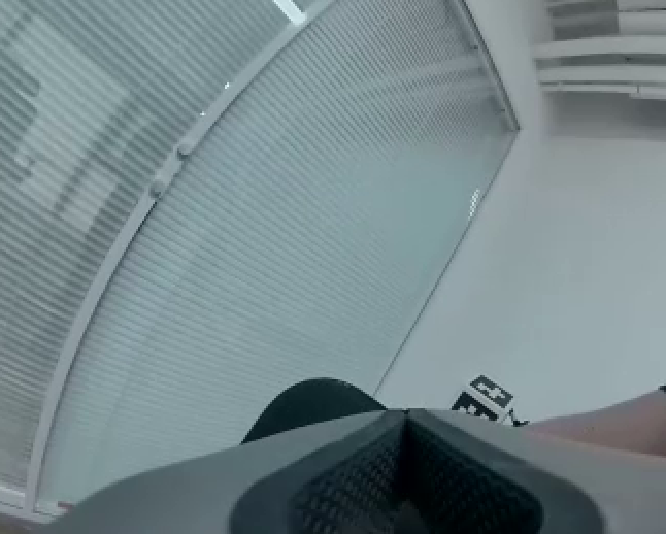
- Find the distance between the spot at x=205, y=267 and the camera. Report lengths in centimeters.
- approx. 84.8 centimetres
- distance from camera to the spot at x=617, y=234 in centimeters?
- approx. 109.5 centimetres
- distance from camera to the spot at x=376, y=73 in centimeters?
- approx. 95.4 centimetres
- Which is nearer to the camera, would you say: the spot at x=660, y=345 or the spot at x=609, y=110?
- the spot at x=660, y=345
